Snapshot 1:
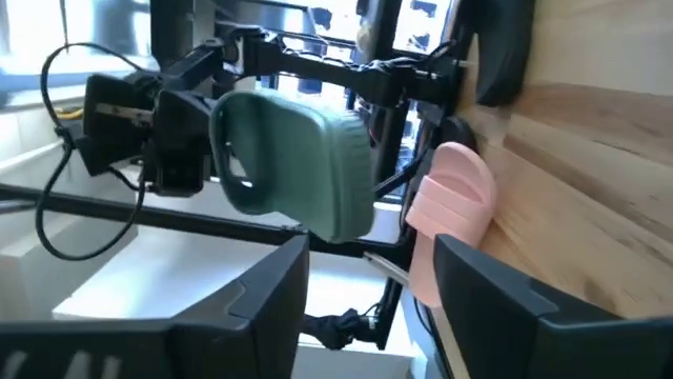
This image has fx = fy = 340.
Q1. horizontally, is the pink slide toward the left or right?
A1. right

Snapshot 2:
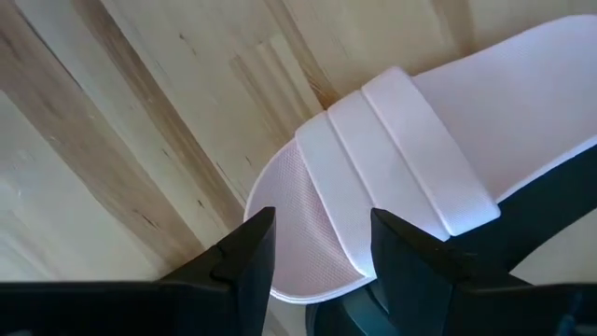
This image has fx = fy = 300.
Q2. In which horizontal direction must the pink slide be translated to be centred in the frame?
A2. left

